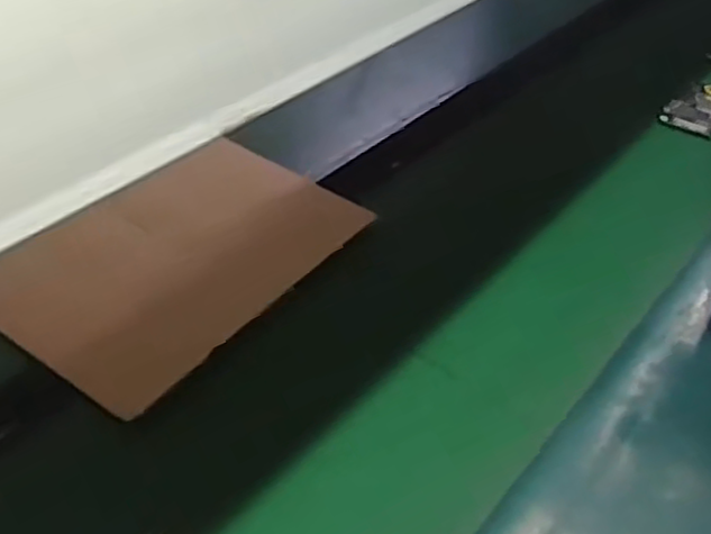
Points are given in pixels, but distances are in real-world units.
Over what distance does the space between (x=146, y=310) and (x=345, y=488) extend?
0.241 metres

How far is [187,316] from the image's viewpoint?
0.678 m

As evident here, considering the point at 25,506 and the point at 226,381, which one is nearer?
the point at 25,506

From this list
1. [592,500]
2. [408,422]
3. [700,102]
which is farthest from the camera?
[700,102]

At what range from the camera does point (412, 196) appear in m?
1.036

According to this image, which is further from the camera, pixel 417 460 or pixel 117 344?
pixel 117 344

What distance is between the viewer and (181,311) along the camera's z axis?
67.9 centimetres

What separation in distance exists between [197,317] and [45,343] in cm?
11.6

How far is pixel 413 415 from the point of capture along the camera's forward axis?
1.979ft

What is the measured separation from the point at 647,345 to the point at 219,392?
36.0 cm

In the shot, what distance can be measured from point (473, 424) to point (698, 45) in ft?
2.225

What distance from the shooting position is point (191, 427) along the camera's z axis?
626mm

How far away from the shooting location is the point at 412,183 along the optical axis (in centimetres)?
103.6

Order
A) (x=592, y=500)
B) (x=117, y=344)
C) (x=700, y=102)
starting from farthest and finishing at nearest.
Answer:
(x=700, y=102) > (x=117, y=344) > (x=592, y=500)

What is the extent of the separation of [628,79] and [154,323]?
68.5cm

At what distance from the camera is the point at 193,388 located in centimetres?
63.6

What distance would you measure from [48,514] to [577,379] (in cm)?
41.5

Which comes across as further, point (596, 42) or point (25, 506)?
point (596, 42)

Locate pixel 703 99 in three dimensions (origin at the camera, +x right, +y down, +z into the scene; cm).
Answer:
(43.9, -21.2, 92.4)

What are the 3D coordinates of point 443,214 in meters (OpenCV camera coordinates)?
(0.120, -0.072, 1.040)

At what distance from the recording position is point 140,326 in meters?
0.669

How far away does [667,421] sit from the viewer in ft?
1.938

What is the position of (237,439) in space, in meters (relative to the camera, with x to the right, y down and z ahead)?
(-0.094, 0.140, 0.642)
